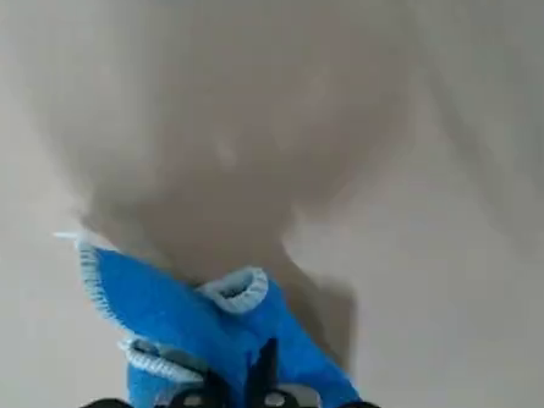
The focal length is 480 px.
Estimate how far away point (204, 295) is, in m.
0.140
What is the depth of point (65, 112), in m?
0.158
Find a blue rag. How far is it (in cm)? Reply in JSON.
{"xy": [186, 330], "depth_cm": 12.2}
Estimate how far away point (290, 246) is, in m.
0.175
